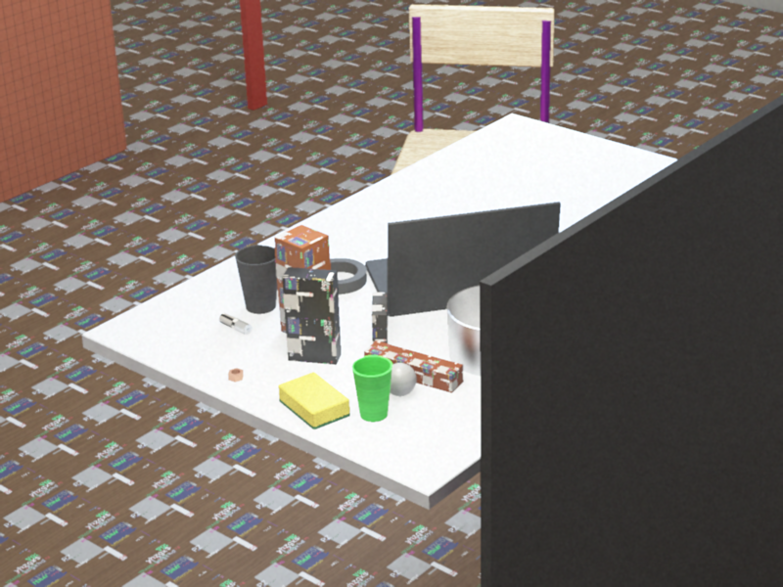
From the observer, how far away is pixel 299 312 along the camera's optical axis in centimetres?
280.3

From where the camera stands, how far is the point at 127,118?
625.0cm

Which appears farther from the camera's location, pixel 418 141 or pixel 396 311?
pixel 418 141

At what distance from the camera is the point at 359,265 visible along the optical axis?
312.1cm

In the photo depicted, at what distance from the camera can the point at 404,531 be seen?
3.872 meters

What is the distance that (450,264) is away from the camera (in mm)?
2945

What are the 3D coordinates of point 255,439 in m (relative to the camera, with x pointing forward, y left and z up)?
(4.242, 0.357, -0.386)

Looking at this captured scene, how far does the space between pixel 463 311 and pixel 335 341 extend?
0.801 feet

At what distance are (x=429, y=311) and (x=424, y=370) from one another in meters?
0.262

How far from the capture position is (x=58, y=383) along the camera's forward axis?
452.5 cm

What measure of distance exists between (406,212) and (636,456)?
2.895ft

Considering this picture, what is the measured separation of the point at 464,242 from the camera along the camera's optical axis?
2923 mm

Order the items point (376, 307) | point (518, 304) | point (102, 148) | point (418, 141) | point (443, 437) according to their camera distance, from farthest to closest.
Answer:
point (102, 148) → point (418, 141) → point (376, 307) → point (443, 437) → point (518, 304)

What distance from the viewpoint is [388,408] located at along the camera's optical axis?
2679 millimetres

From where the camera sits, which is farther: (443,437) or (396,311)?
(396,311)

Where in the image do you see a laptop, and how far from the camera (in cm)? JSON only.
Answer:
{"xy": [455, 252], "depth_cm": 293.3}

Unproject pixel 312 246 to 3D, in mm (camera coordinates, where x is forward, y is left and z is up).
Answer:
(2837, 139, 84)

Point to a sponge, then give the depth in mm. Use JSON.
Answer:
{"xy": [314, 400], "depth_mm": 2674}

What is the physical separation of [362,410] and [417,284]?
0.368 m
